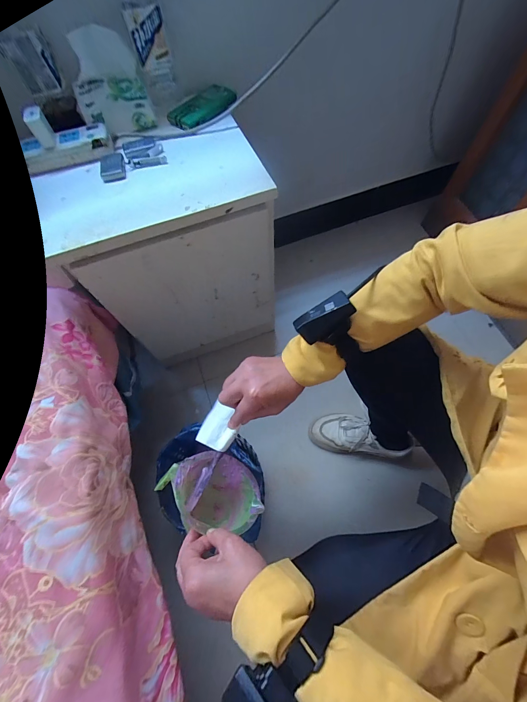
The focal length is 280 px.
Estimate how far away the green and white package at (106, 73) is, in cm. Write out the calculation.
Endpoints: (85, 25), (125, 134)
True size ≈ 19.8 cm
Apparent size = √((125 - 85)² + (134 - 25)²) = 116 px
Distance from the camera = focal length × true size / apparent size = 280 × 19.8 / 116 = 47.8 cm
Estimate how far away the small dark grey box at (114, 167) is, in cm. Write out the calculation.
Endpoints: (112, 152), (112, 182)
True size ≈ 5.1 cm
Apparent size = 182 - 152 = 30 px
Distance from the camera = focal length × true size / apparent size = 280 × 5.1 / 30 = 47.6 cm
